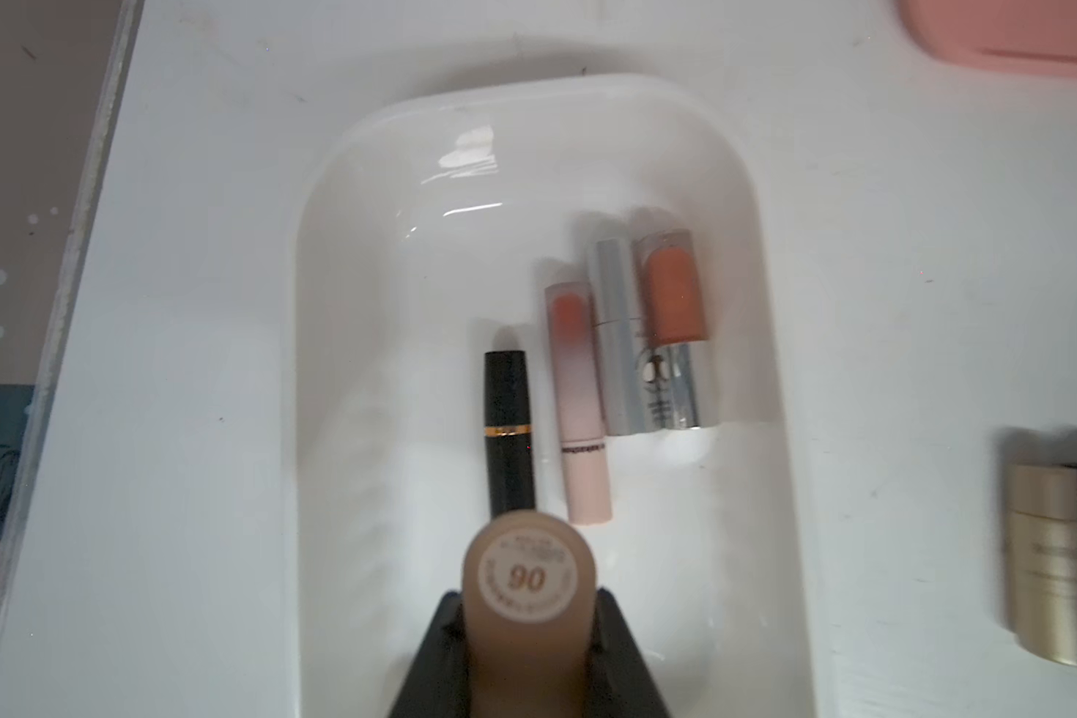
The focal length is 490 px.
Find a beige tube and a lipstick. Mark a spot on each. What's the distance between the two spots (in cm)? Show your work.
Beige tube: at (529, 565), depth ~ 7.5 cm
Lipstick: at (568, 297), depth ~ 20.3 cm
Difference in the image plane ~ 4.9 cm
Depth difference = 20.3 - 7.5 = 12.8 cm
Total distance = sqrt(difference in the image plane**2 + depth difference**2) = sqrt(4.9**2 + 12.8**2) = 13.7 cm
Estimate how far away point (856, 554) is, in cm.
19.9
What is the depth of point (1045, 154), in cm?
20.8
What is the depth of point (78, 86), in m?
0.303
